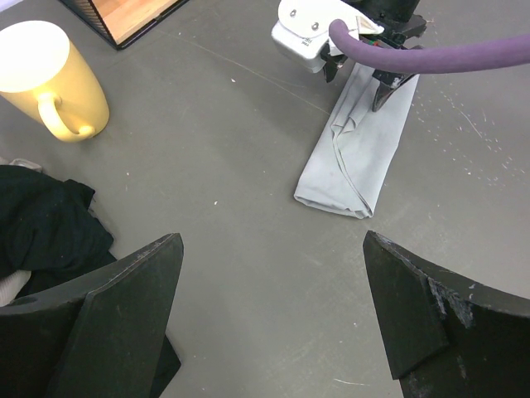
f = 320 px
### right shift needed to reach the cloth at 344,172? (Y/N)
Y.

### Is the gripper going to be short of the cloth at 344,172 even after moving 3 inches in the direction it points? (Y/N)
Y.

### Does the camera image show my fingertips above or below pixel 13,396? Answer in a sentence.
In the camera image, the fingertips are above pixel 13,396.

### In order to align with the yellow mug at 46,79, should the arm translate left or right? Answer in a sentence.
To grasp the yellow mug at 46,79, the jaws have to slide left.

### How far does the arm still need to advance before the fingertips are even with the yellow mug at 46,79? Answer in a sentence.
Projected onto the approach axis, the distance from the fingertips to the yellow mug at 46,79 comes to 0.18 meters.

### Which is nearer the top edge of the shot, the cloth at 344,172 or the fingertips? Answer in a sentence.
The cloth at 344,172 is nearer the top of the shot than the fingertips.

